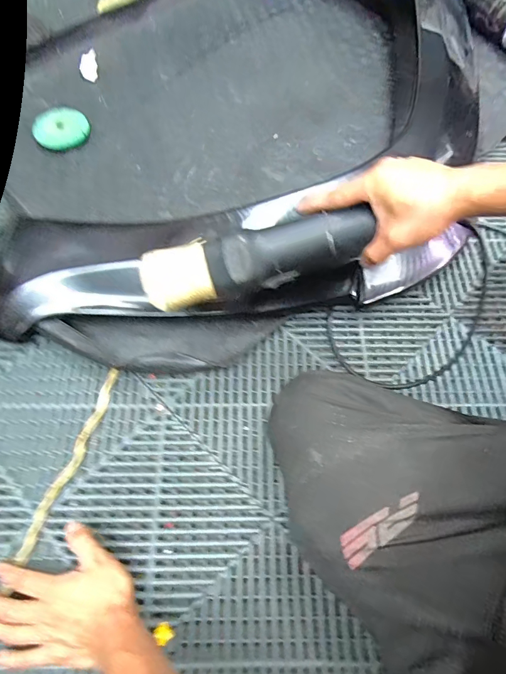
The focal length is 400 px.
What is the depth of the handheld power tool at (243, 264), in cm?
41.9
